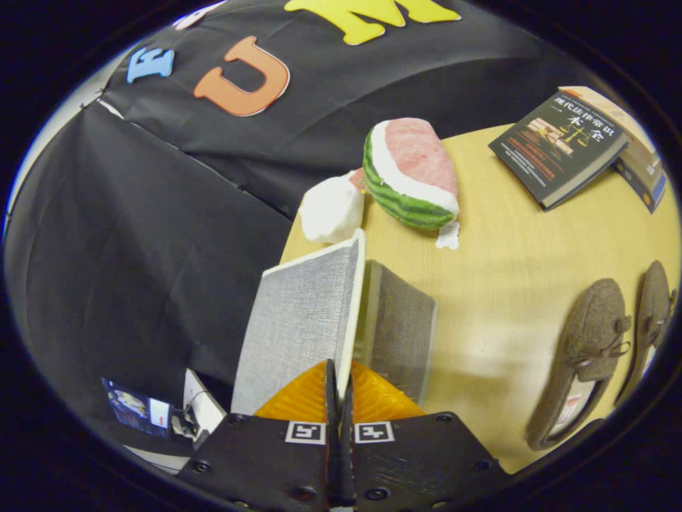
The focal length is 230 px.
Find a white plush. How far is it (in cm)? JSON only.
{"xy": [332, 210], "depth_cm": 42.8}
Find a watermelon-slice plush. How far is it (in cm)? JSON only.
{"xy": [414, 174], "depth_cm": 29.5}
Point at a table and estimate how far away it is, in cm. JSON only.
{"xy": [509, 269], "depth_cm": 25.2}
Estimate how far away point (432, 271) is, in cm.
33.2
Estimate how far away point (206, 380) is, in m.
0.77
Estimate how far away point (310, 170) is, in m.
0.76
